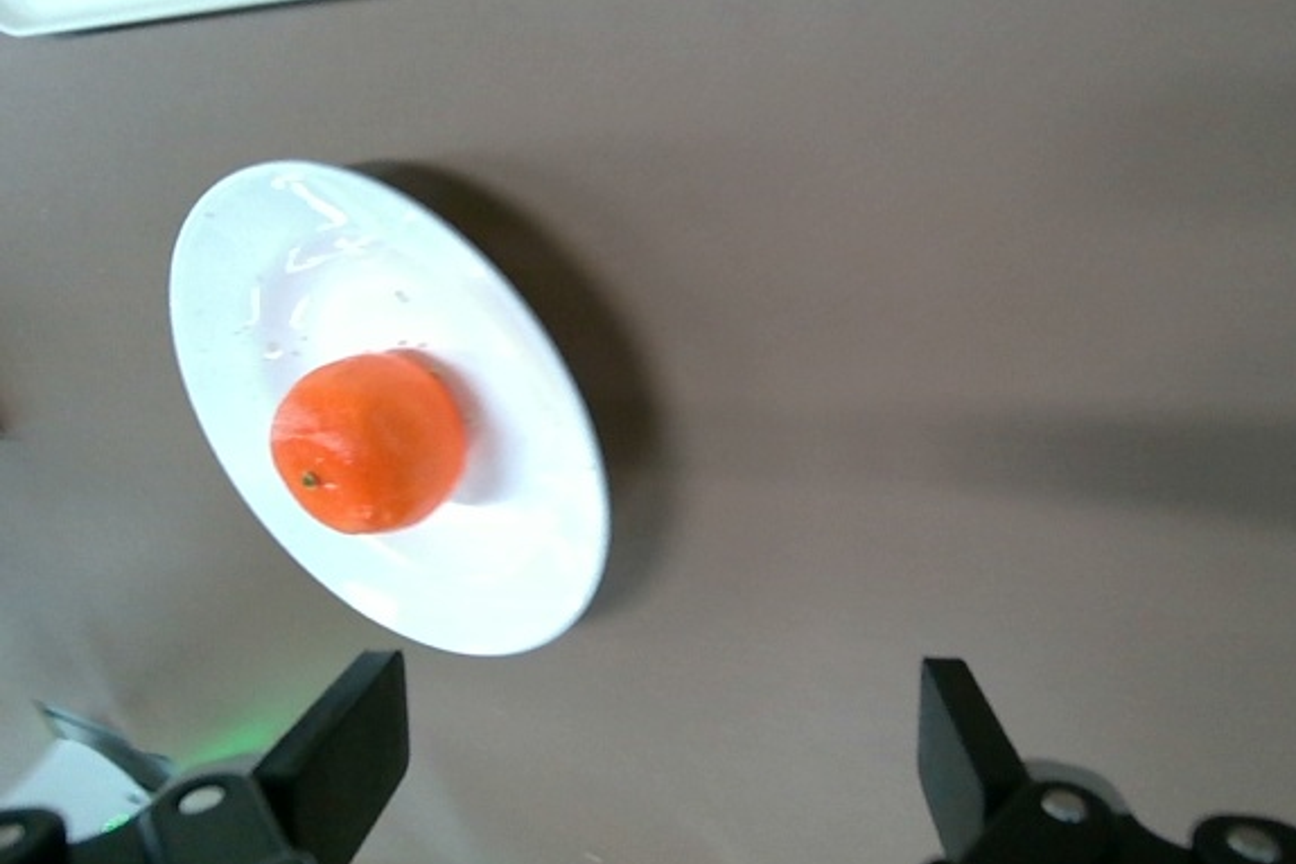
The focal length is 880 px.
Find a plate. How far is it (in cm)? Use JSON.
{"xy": [249, 267], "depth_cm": 35.3}
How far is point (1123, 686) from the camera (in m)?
0.290
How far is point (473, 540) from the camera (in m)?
0.374
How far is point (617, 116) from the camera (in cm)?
28.2
